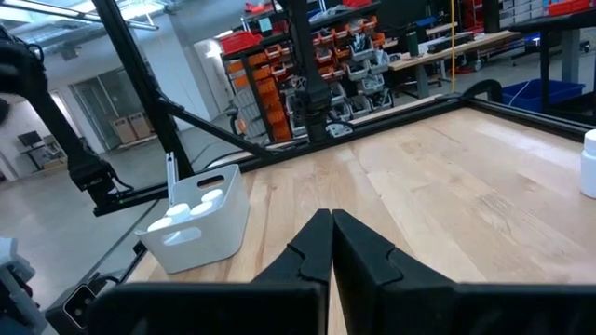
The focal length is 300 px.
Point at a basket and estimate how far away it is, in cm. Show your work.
Pixel: (243, 40)
Edge pixels: (222, 46), (260, 34)
Size in the image = √((260 - 222)² + (46 - 34)²) = 40 px
True size ≈ 34.6 cm
Depth = focal length × true size / size in the image = 300 × 34.6 / 40 = 259.5 cm
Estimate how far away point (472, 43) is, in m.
2.29
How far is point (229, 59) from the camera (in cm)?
269.4
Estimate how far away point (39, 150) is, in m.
5.21
